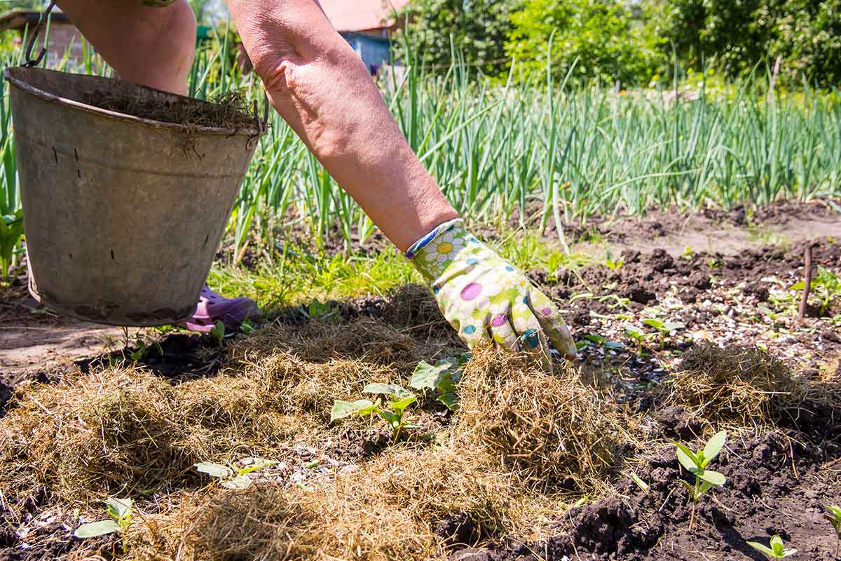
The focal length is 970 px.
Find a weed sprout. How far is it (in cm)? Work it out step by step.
Position in the image: (701, 468)
Edge pixels: (689, 529), (716, 433)
Apparent size = √((716 - 689)² + (529 - 433)²) = 100 px
Real size ≈ 9.9 cm
Depth = focal length × real size / apparent size = 970 × 9.9 / 100 = 96.0 cm
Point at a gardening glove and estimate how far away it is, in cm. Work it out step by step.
Position in the image: (488, 294)
Edge pixels: (420, 239), (572, 358)
Apparent size = √((572 - 420)² + (358 - 239)²) = 193 px
Real size ≈ 21.0 cm
Depth = focal length × real size / apparent size = 970 × 21.0 / 193 = 105.5 cm
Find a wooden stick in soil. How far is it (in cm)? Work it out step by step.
Position in the image: (807, 282)
Edge pixels: (802, 318), (811, 243)
Apparent size = √((811 - 802)² + (318 - 243)²) = 76 px
Real size ≈ 11.3 cm
Depth = focal length × real size / apparent size = 970 × 11.3 / 76 = 144.2 cm
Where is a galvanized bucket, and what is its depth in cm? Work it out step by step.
Position in the image: (119, 198)
Edge pixels: (43, 70), (185, 317)
Apparent size = √((185 - 43)² + (317 - 70)²) = 285 px
Real size ≈ 34.4 cm
Depth = focal length × real size / apparent size = 970 × 34.4 / 285 = 117.1 cm
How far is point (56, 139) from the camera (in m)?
1.13
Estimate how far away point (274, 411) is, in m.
1.10
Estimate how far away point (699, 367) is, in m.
1.15
